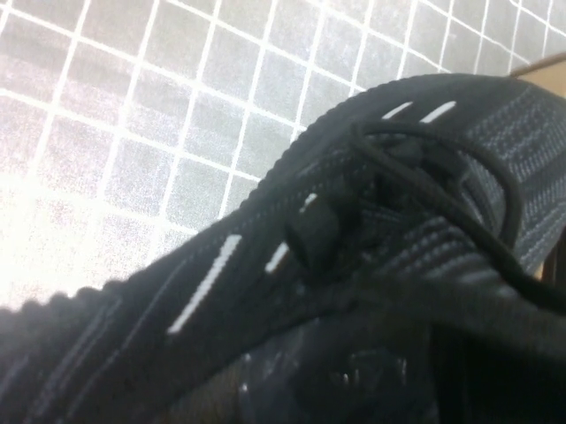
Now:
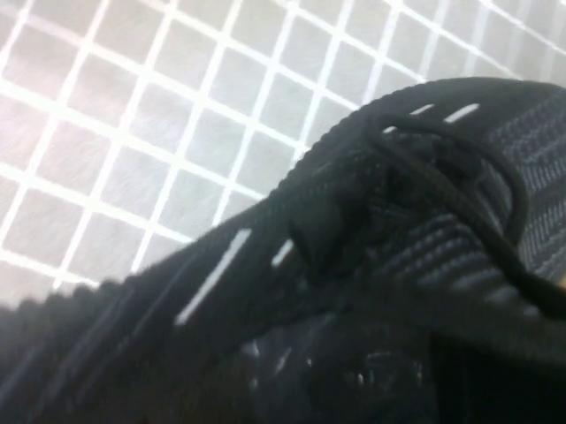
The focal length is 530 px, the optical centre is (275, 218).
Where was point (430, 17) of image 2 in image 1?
out of view
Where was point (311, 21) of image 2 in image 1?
out of view
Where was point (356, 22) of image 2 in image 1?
out of view
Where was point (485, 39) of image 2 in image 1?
out of view
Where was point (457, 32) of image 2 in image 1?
out of view
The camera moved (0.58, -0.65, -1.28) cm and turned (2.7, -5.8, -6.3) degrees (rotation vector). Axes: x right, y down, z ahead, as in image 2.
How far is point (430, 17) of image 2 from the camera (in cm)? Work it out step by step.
Same point in image 1: out of view, so can't triangulate
Depth by eye ≈ 42.9 cm
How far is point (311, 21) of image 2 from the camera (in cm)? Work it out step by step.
Same point in image 1: out of view, so can't triangulate
Depth by eye ≈ 39.8 cm
